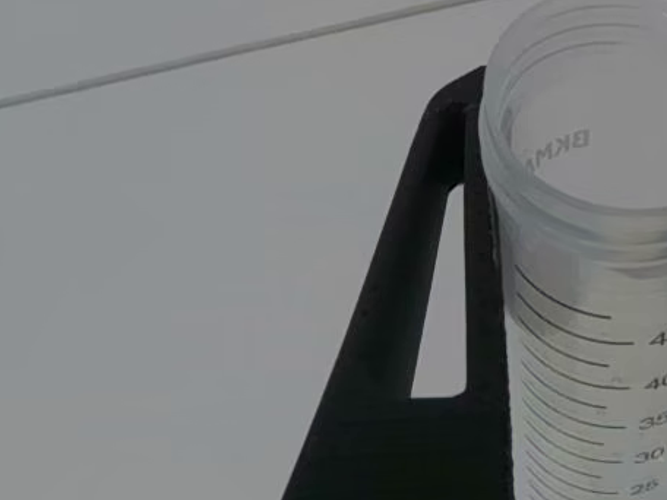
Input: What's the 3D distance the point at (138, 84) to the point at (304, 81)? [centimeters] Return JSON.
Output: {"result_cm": 8.2}
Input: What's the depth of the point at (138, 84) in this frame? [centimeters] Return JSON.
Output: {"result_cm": 44.1}
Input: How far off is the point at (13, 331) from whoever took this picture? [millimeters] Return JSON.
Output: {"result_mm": 434}
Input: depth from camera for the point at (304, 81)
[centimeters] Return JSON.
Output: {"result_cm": 40.4}
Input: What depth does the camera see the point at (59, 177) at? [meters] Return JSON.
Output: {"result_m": 0.447}
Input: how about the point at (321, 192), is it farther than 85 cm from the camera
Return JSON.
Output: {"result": false}
